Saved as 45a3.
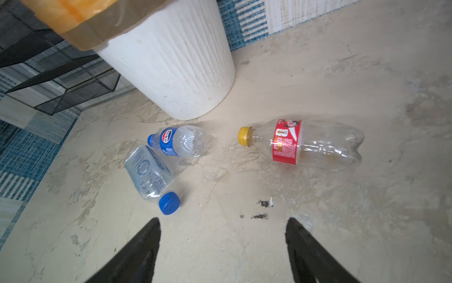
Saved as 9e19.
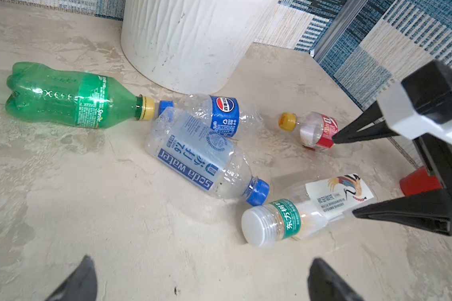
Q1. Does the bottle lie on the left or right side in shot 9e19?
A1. left

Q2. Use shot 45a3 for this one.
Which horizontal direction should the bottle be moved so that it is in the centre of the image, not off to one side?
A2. left

